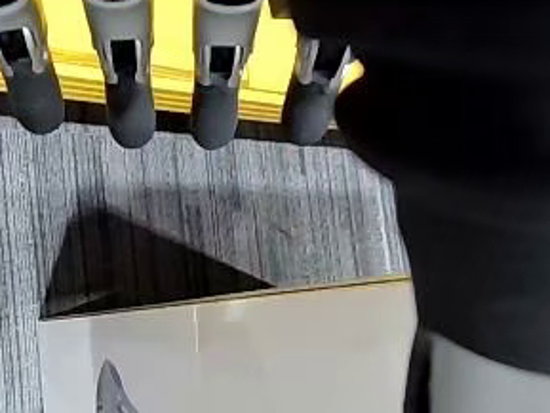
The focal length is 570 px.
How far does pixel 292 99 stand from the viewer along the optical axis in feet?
0.515

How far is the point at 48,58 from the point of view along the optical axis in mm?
142

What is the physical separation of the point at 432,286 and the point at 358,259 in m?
0.737

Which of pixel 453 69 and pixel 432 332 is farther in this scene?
pixel 432 332

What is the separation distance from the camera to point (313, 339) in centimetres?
23.3

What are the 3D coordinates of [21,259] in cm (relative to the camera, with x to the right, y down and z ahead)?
(-25.6, 5.2, 54.7)

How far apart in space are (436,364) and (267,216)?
651mm

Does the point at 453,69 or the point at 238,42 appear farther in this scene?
the point at 238,42

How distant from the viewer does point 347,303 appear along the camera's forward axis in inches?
8.71

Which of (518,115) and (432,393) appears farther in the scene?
(432,393)

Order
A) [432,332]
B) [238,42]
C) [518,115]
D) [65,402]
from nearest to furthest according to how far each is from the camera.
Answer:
[518,115] < [432,332] < [238,42] < [65,402]

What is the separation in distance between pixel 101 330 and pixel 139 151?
286mm

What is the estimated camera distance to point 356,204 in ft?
2.720

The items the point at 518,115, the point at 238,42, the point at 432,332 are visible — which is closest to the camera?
the point at 518,115

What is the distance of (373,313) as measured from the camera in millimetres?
211

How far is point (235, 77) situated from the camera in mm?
157

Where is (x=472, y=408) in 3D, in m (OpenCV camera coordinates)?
(0.027, 0.028, 0.079)

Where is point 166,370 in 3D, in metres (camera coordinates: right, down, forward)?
(-0.063, 0.096, 0.321)

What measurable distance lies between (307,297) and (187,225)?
1.442 ft

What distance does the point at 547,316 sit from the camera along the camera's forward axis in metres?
0.069

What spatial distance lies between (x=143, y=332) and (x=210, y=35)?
24.7 centimetres

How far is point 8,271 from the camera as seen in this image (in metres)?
0.538
